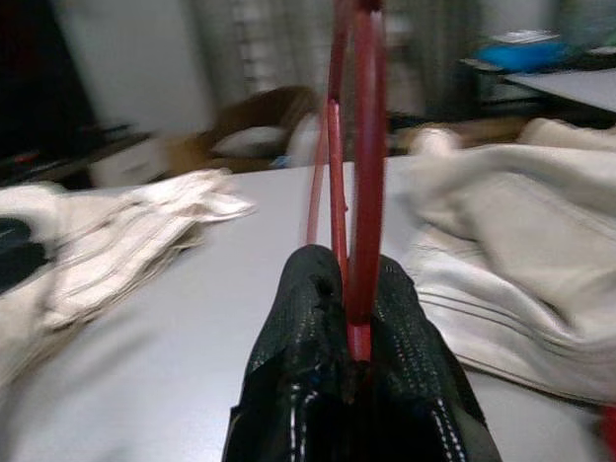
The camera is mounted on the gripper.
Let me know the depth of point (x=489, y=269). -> Approx. 12.3 in.
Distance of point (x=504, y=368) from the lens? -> Approx. 8.9 in.
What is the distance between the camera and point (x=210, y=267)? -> Approx. 15.8 in.
